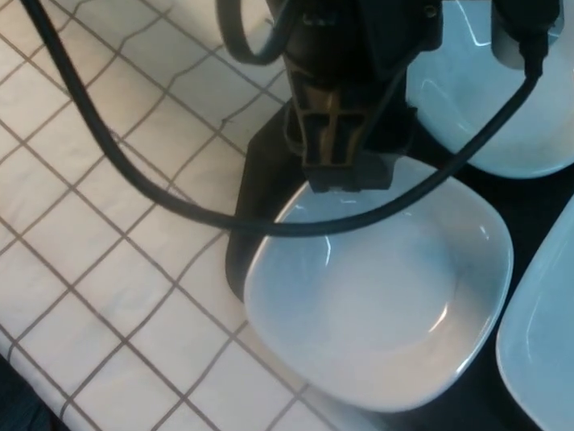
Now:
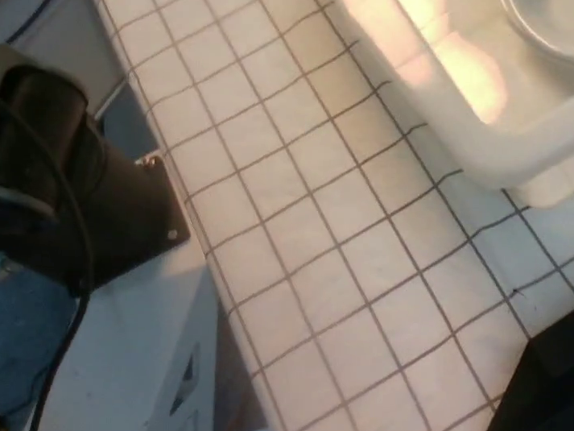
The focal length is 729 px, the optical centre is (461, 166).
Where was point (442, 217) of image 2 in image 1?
[133, 80]
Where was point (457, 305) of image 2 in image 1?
[168, 156]
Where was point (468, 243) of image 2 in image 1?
[165, 96]
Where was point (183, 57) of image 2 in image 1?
out of view
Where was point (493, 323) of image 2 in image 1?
[209, 158]
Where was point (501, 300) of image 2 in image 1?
[213, 134]
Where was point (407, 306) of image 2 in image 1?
[115, 174]
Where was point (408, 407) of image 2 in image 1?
[140, 265]
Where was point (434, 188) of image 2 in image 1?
[117, 55]
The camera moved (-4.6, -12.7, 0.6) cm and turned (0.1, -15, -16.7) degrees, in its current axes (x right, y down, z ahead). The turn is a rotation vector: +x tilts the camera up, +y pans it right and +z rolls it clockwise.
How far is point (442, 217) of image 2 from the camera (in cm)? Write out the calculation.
Same point in image 1: (133, 80)
Lens distortion: small
Corrected for the turn = (133, 80) rotated by (-0.1, 15, 16.7) degrees = (375, 30)
Disparity in y = 30 - 217 = -187 px
Pixels from centre = 30 - 166 = -136 px
Depth = (focal length * move down - pixels from centre * move ahead) / disparity = (729 * (-12.7) - (-136) * 0.6) / (-187) = (-9258.3 - (-81.6)) / (-187) = -9176.7 / (-187) = 49.1 cm
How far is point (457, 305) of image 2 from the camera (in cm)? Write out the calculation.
Same point in image 1: (168, 156)
Lens distortion: small
Corrected for the turn = (168, 156) rotated by (-0.1, 15, 16.7) degrees = (384, 106)
Disparity in y = 106 - 305 = -199 px
Pixels from centre = 106 - 166 = -60 px
Depth = (focal length * move down - pixels from centre * move ahead) / disparity = (729 * (-12.7) - (-60) * 0.6) / (-199) = (-9258.3 - (-36)) / (-199) = -9222.3 / (-199) = 46.3 cm
